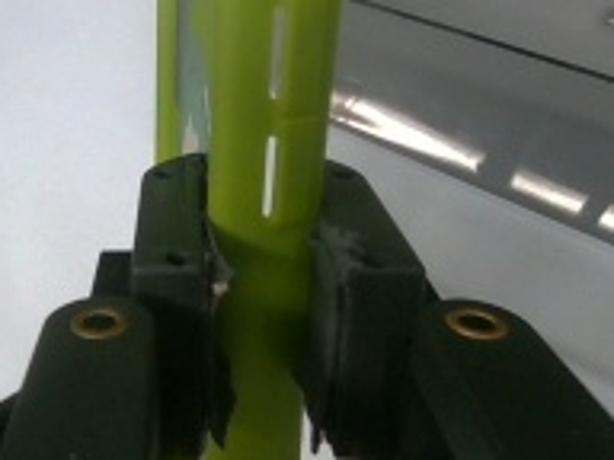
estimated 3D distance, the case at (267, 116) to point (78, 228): 237 millimeters
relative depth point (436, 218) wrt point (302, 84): 188 millimeters
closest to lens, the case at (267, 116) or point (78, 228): The case at (267, 116)
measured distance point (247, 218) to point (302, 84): 18 millimeters
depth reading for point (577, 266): 253 millimeters
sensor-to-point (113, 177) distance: 303 millimeters
